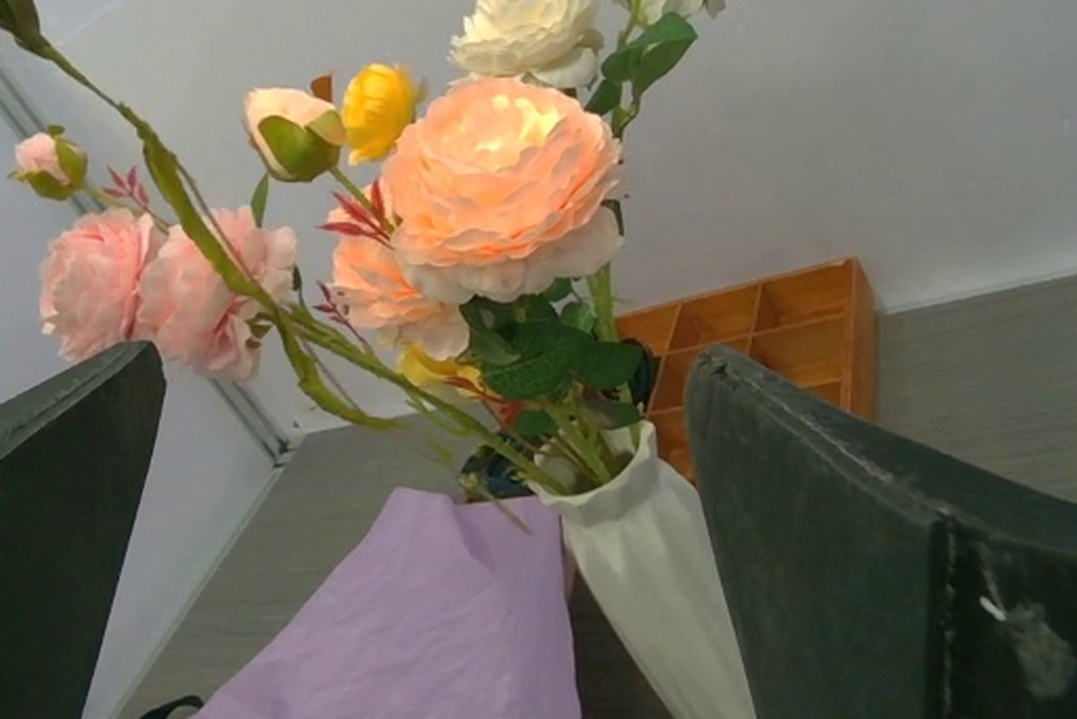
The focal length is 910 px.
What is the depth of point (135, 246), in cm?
38.7
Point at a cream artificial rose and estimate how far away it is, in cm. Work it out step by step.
Position in the image: (526, 36)
Endpoints: (466, 19), (597, 37)
Size in pixels = √((597 - 466)² + (37 - 19)²) = 132 px
True size ≈ 5.7 cm
Depth = focal length × true size / size in pixels = 910 × 5.7 / 132 = 39.3 cm
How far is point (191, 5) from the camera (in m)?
0.95
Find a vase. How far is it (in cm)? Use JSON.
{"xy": [631, 523], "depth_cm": 45.1}
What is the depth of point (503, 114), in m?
0.27
